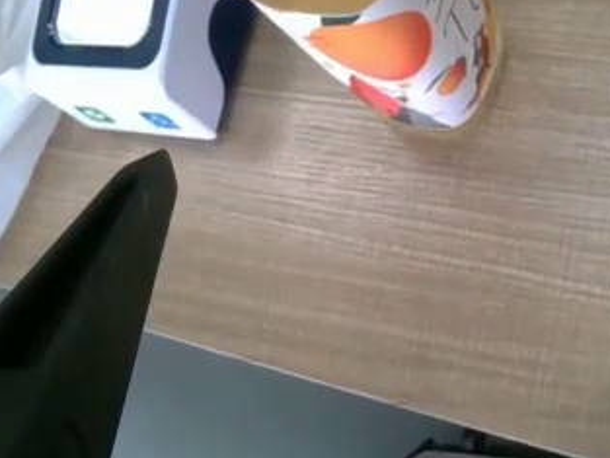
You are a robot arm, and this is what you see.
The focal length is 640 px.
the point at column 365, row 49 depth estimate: 20 cm.
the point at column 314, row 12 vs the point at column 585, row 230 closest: The point at column 314, row 12.
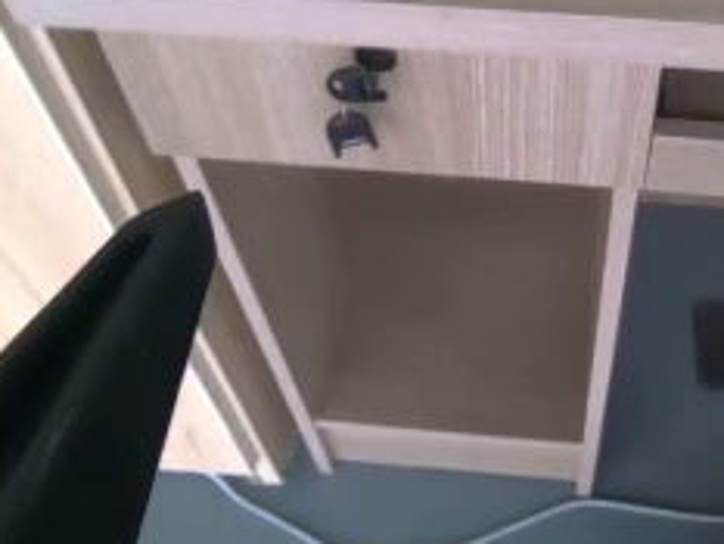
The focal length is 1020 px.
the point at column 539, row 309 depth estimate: 106 cm.
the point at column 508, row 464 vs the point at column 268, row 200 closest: The point at column 268, row 200.
